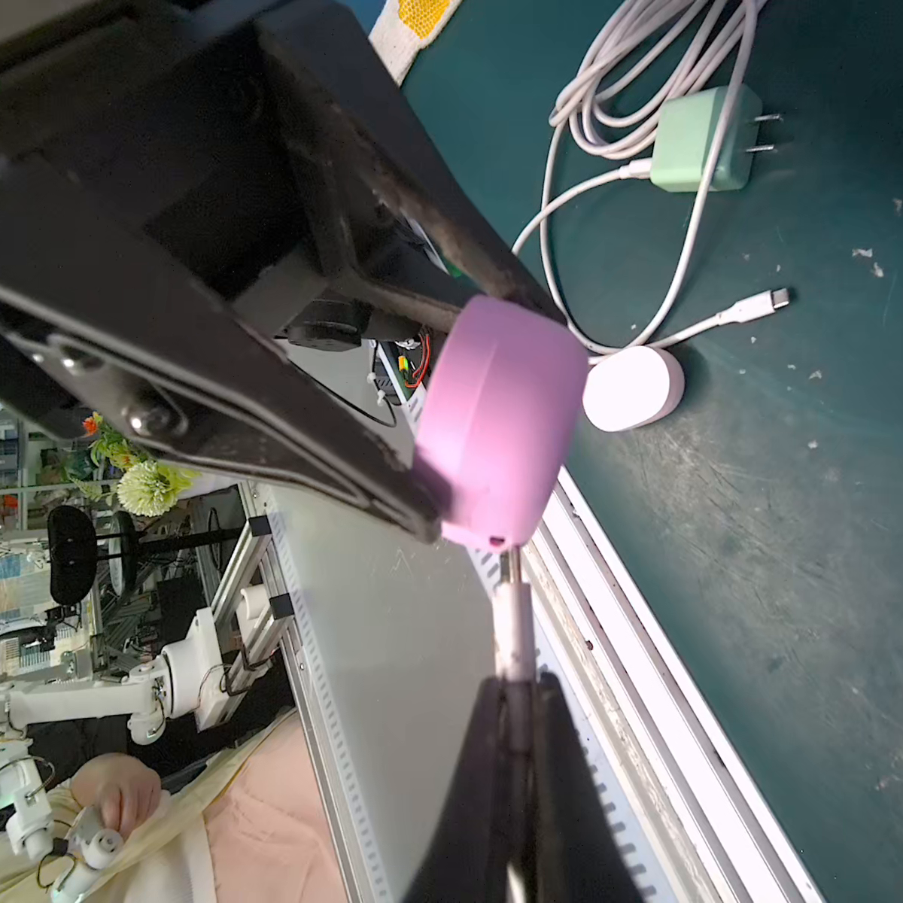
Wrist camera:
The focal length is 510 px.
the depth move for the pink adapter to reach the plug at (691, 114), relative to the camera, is farther
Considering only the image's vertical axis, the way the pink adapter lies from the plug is down.
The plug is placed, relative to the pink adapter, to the right in this shot.
